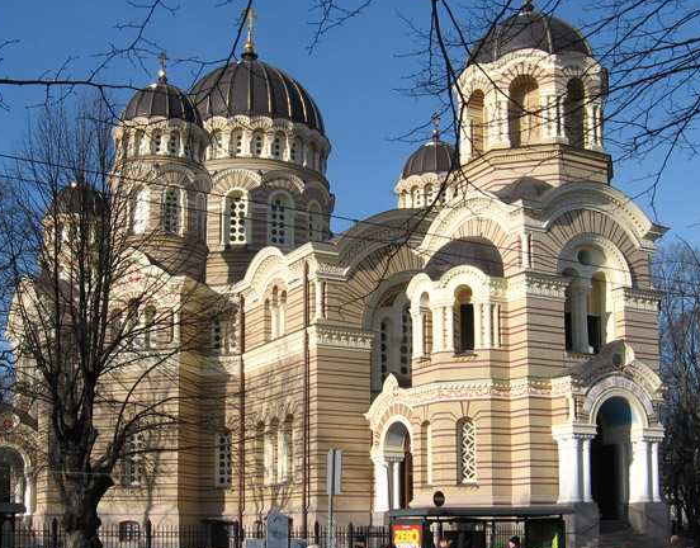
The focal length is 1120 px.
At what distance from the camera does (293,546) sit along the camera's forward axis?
30.5 m

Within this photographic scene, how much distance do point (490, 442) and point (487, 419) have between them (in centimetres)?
64

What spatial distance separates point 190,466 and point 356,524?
290 inches

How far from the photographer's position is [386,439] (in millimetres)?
34451

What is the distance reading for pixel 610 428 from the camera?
32.7m

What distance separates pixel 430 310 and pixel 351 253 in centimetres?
454

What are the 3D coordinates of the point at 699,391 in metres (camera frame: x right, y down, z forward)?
(13.21, 4.44, 42.28)

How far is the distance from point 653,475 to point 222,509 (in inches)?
605

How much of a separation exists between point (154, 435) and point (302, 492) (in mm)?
6414

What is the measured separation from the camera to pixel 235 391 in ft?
131

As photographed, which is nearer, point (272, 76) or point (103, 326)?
point (103, 326)

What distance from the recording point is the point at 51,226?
21.9m

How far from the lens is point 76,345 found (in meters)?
22.2

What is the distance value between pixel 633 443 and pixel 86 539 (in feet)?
55.4

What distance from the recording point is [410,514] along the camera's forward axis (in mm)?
19593

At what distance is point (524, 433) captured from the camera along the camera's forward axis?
3102 centimetres

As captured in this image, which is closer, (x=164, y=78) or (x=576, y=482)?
(x=576, y=482)

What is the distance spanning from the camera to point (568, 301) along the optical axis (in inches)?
1324

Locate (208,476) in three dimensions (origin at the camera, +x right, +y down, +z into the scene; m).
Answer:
(-5.05, 7.23, 39.71)

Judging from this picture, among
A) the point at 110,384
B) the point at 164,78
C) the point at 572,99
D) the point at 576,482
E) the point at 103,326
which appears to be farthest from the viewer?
the point at 164,78

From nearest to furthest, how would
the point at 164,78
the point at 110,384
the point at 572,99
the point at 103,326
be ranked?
the point at 572,99
the point at 103,326
the point at 110,384
the point at 164,78

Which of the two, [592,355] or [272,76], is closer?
[592,355]

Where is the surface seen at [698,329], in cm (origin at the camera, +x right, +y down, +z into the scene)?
(1345, 213, 4329)
